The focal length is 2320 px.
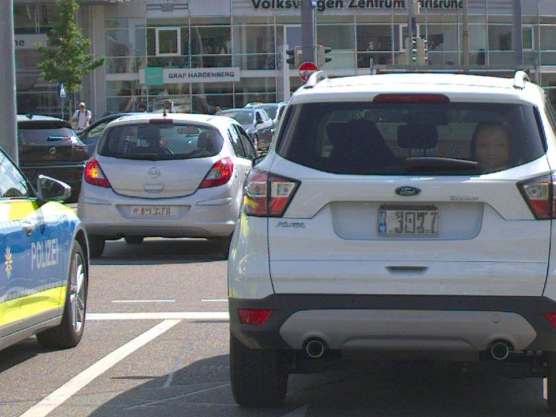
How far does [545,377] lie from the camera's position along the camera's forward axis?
36.3 feet

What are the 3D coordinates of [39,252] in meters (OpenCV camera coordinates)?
(-1.30, 0.24, 12.70)

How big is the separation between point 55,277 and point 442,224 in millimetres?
3350

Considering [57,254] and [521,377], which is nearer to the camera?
[521,377]

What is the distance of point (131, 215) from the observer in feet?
75.9

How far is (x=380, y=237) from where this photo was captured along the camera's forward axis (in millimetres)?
10638

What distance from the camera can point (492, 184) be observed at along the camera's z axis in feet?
34.3

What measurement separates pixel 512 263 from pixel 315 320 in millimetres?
927

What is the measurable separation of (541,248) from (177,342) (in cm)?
515

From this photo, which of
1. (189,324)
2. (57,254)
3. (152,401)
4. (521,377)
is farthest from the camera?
(189,324)

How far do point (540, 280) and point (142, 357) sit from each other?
431 cm

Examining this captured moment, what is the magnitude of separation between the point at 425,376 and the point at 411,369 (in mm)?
339

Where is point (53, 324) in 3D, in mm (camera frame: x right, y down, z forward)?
(-1280, 658, 13289)

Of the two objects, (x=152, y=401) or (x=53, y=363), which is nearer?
(x=152, y=401)

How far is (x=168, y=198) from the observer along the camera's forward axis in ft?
75.8

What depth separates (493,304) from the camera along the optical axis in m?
10.5

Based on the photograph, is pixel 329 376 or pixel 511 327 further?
pixel 329 376

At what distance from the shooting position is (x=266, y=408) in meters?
11.2

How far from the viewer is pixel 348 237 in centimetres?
1057

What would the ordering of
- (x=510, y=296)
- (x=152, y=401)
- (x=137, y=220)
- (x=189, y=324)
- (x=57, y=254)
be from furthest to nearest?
(x=137, y=220) > (x=189, y=324) > (x=57, y=254) > (x=152, y=401) > (x=510, y=296)

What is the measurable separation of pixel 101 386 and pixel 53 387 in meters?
0.26

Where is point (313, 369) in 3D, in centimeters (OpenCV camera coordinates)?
(17, 78, 1136)

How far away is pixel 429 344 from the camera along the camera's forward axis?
10.5m
